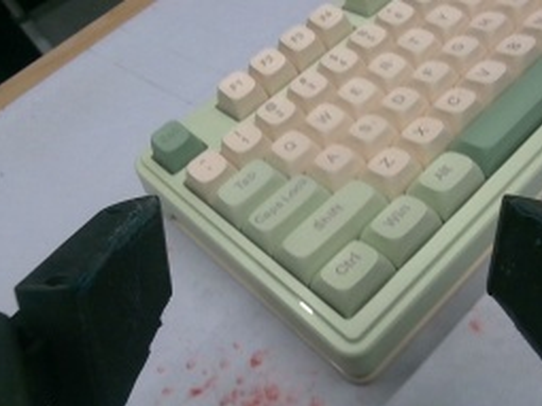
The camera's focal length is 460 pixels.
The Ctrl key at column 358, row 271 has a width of 22 millimetres.
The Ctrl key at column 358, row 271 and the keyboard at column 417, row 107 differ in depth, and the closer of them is the Ctrl key.
